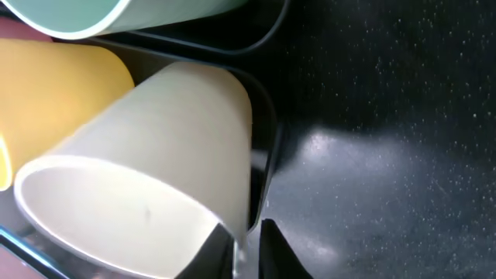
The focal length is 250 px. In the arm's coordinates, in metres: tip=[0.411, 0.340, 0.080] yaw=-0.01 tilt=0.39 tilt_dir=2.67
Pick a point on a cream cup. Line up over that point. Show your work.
Cream cup: at (147, 147)
Spot straight below the gripper: (294, 147)
Gap right in the picture ≈ -0.023 m
Gap up in the picture ≈ 0.035 m
Picture right, in the arm's axes = (cos(yaw), sin(yaw)) = (cos(-0.01), sin(-0.01)) = (1.000, -0.010)
Picture up, in the arm's axes = (-sin(yaw), cos(yaw)) = (0.010, 1.000)
Move = gap right × picture right + gap up × picture up = -0.023 × (1.000, -0.010) + 0.035 × (0.010, 1.000) = (-0.023, 0.035) m
Target = tip + move = (0.411, 0.340) + (-0.023, 0.035) = (0.388, 0.375) m
Length of the move = √((-0.023)² + 0.035²) = 0.042 m
Lined up to begin with (within 0.02 m)? 0.042 ≥ 0.02, so no
